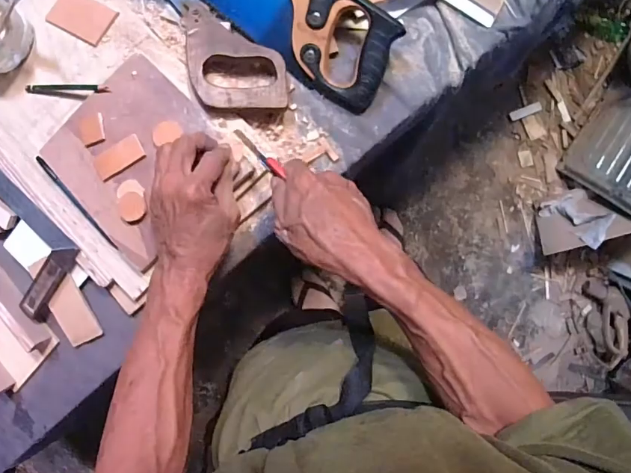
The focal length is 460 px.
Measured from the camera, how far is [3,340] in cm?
49.9

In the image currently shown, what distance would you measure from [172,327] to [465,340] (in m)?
0.236

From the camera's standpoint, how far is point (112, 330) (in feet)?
1.659

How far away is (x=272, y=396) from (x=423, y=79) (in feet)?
1.254

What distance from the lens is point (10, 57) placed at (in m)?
0.424

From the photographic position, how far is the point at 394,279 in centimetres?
34.3

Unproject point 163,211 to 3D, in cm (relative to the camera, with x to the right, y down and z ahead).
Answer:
(-13.1, -2.3, 38.3)

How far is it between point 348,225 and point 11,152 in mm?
412

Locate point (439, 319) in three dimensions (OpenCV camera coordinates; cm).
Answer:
(9.5, 6.0, 33.3)

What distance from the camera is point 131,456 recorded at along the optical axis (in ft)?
1.007

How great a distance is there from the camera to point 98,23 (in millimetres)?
456

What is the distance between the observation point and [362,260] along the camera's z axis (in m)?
0.350

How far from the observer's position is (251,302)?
1.306 metres

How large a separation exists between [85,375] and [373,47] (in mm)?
520

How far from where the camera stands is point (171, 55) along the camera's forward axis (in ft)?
1.554

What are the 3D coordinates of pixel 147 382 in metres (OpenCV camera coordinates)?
(-0.134, 0.117, 0.338)
